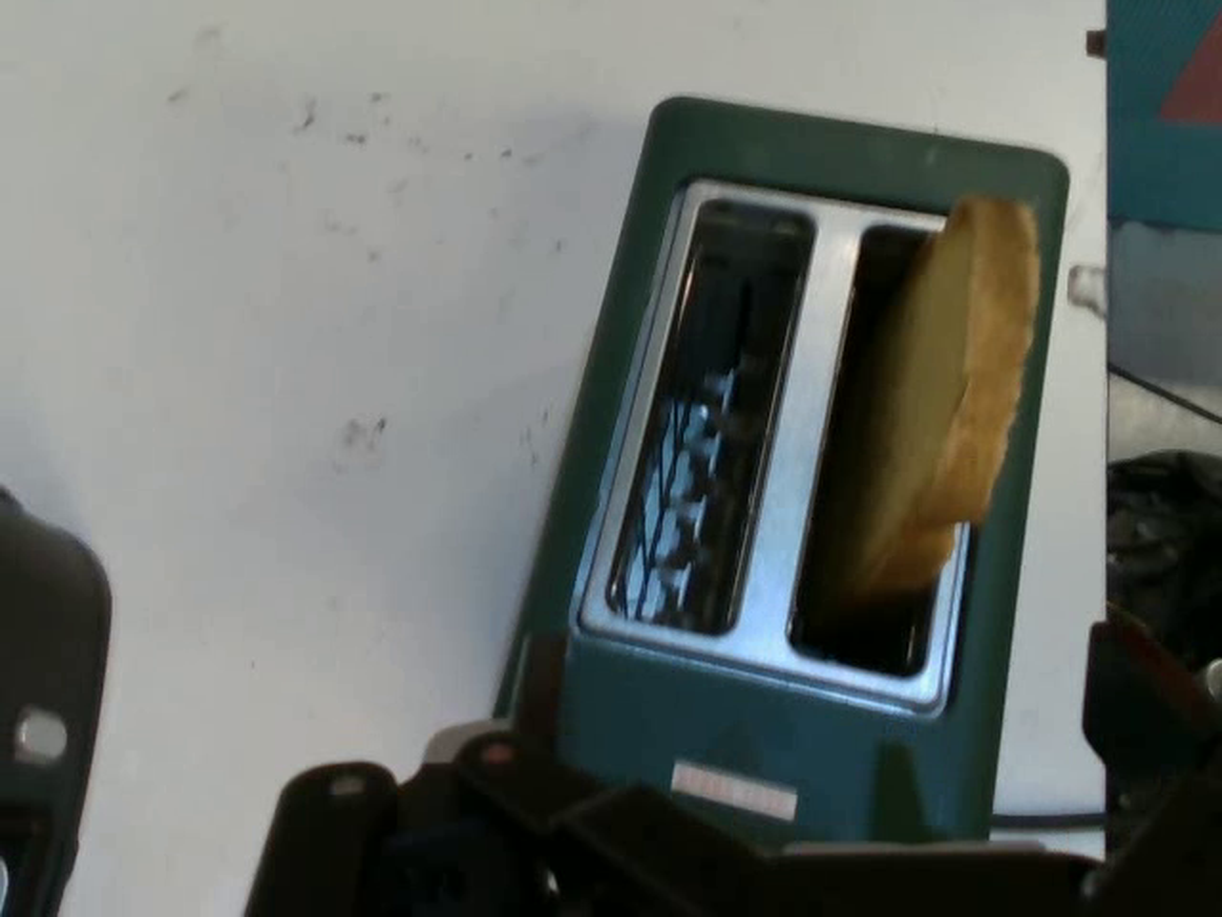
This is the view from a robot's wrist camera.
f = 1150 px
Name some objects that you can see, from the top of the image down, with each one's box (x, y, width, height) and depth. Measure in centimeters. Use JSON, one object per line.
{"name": "green toaster", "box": [496, 97, 571, 749], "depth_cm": 29.0}
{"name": "bread slice", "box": [806, 197, 233, 422], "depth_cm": 28.3}

